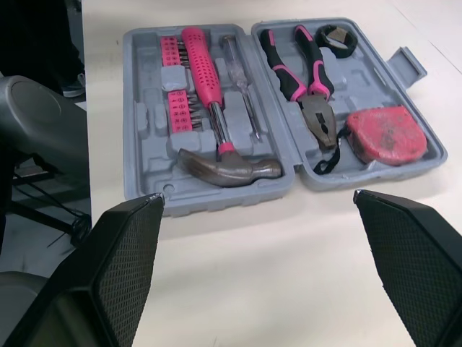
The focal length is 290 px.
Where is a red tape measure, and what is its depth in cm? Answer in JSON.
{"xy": [386, 133], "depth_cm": 22.9}
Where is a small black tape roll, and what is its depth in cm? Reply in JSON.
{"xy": [339, 37], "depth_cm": 31.2}
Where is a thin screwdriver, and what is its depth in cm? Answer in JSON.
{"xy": [242, 87], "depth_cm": 25.8}
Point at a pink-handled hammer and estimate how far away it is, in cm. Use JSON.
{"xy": [217, 130], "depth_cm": 23.0}
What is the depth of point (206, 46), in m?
0.284
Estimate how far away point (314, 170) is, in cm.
21.6
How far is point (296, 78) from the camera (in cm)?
26.2
